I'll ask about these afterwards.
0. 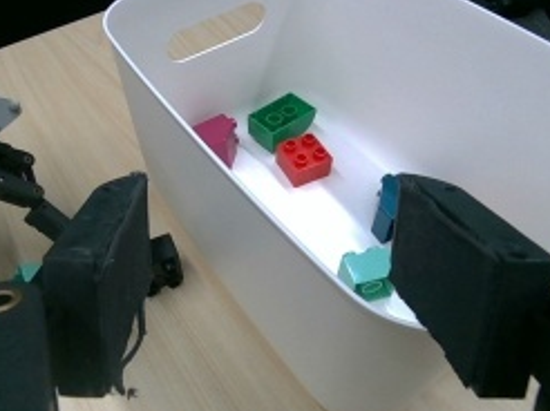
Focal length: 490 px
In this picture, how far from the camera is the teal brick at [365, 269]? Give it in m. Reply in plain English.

The depth of the teal brick at [365, 269] is 0.291 metres.

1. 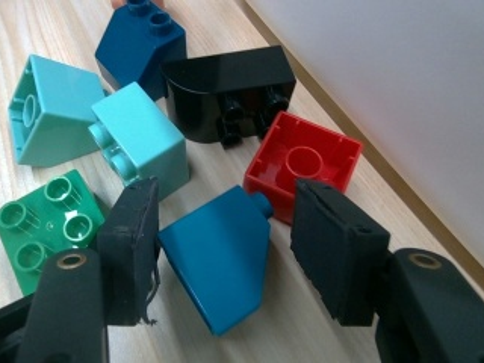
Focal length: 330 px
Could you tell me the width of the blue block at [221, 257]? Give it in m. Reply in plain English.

The breadth of the blue block at [221, 257] is about 0.027 metres.

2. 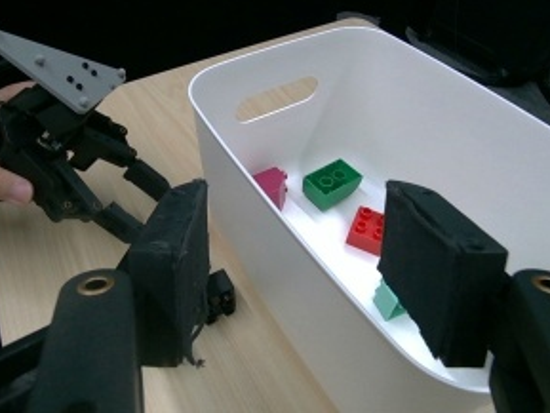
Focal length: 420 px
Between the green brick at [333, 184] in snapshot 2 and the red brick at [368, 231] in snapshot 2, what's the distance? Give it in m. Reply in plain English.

The green brick at [333, 184] in snapshot 2 and the red brick at [368, 231] in snapshot 2 sit about 0.060 metres from each other.

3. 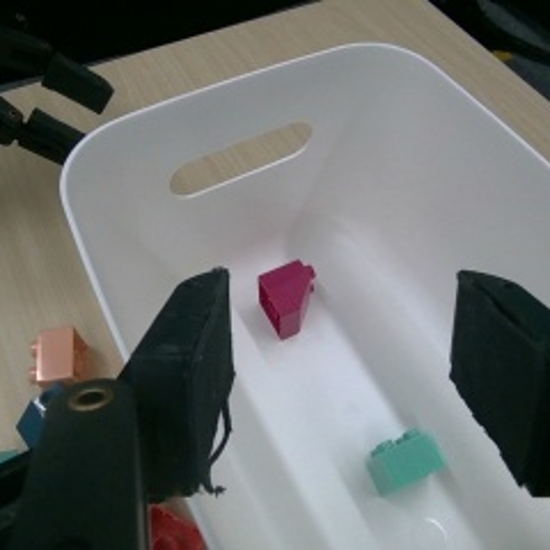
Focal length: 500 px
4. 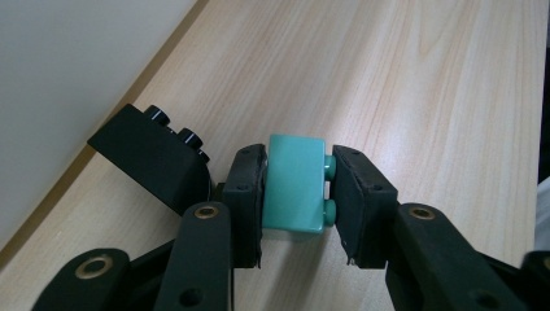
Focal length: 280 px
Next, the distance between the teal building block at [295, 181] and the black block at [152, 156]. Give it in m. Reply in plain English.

The actual distance between the teal building block at [295, 181] and the black block at [152, 156] is close to 0.048 metres.

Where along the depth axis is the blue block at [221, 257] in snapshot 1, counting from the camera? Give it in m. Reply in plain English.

The blue block at [221, 257] in snapshot 1 lies at roughly 0.089 metres from the camera.

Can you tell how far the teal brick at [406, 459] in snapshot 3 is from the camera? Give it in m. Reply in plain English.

Looking through the camera, the teal brick at [406, 459] in snapshot 3 is about 0.252 metres away.

